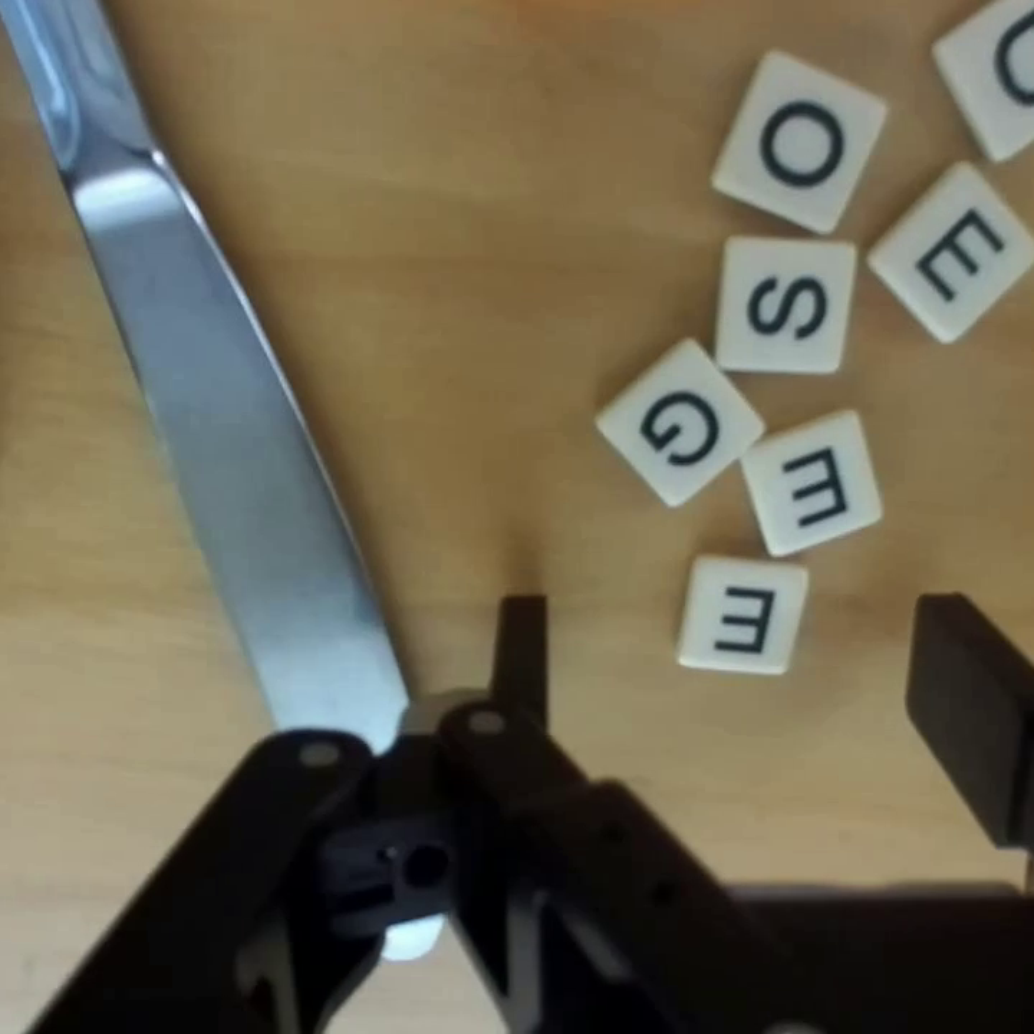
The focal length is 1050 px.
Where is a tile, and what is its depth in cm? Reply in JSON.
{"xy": [810, 119], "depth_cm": 14.2}
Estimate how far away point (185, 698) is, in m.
0.166
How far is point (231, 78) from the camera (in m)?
0.135
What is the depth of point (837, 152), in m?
0.143
